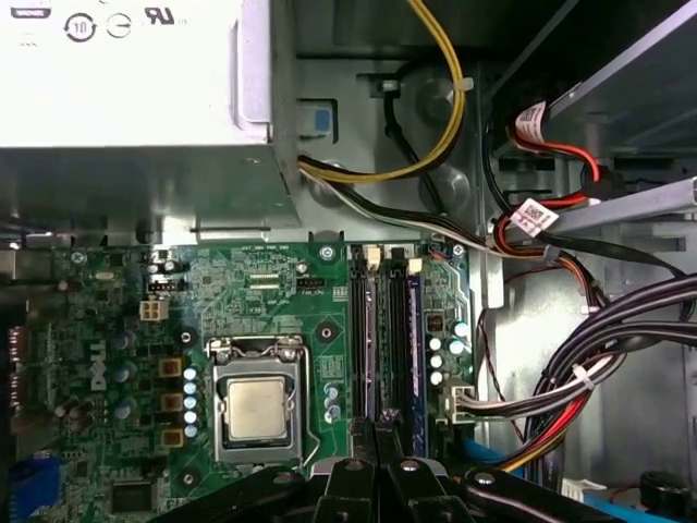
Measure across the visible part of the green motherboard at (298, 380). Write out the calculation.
Real span ≈ 22.7 cm
Edge pixels: (46, 386), (472, 376)
Span in the image = √((472 - 46)² + (386 - 376)²) = 426 px
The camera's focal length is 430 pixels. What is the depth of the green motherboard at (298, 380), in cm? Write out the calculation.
Distance from the camera = focal length · real span / span in the image = 430 · 22.7 / 426 = 22.9 cm
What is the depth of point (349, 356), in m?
0.236
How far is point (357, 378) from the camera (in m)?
0.231
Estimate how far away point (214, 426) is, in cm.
22.7
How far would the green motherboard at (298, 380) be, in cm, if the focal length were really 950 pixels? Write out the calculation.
Distance from the camera = focal length · real span / span in the image = 950 · 22.7 / 426 = 50.6 cm
